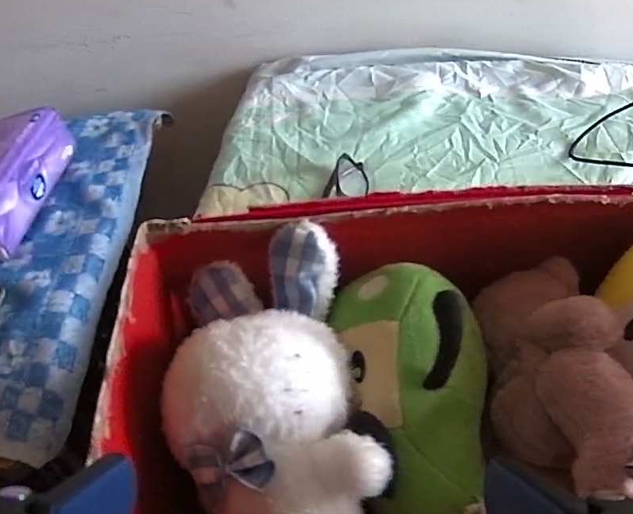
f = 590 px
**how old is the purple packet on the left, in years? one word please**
unknown

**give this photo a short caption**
soft toys in a box

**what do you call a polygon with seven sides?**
a seven-sided polygon is called a heptagon.

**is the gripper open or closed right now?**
the gripper is open, with its two fingers spread apart.

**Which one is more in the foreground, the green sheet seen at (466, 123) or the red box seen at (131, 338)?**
The red box

